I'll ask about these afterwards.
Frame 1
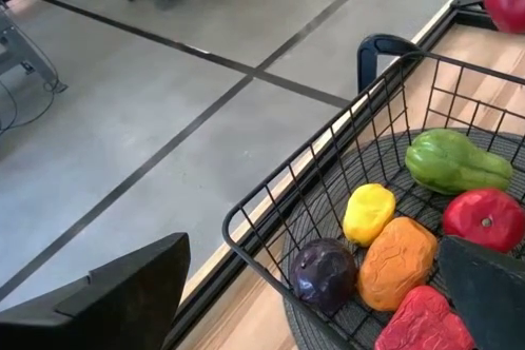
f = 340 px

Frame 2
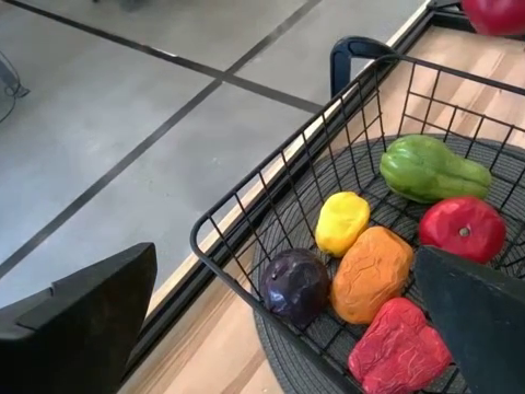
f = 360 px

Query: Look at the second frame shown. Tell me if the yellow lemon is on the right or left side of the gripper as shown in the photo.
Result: right
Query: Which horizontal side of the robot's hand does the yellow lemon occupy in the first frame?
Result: right
